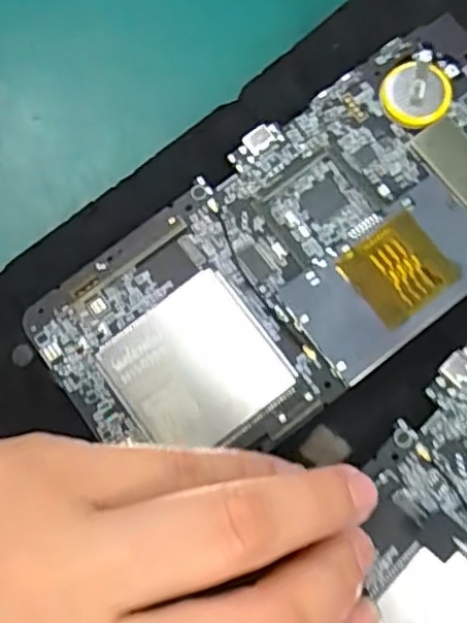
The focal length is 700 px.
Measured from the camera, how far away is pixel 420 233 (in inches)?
7.59

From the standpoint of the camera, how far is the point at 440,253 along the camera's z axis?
0.19m

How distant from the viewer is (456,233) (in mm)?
190

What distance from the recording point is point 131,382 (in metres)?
0.20

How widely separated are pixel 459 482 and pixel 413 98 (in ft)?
0.35

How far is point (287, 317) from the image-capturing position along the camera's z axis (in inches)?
7.78

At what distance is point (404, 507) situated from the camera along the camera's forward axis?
0.606 feet

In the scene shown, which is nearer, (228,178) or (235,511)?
(235,511)

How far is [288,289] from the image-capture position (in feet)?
0.64

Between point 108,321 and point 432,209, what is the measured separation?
0.315 ft

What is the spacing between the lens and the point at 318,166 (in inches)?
7.94

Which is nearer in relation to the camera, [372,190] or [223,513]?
[223,513]

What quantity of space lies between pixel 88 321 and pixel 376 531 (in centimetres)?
9.7

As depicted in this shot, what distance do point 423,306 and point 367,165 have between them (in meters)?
0.04

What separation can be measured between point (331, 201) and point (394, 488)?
8.1cm

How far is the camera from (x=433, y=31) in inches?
8.01

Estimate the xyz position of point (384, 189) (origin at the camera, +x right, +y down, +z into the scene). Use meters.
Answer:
(0.043, -0.035, 0.199)

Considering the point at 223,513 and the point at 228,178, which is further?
the point at 228,178

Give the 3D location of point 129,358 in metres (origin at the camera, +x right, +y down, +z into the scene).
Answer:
(-0.029, 0.013, 0.197)

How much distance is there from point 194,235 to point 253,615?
0.10m

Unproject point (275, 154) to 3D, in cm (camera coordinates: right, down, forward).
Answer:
(1.2, -4.6, 20.4)
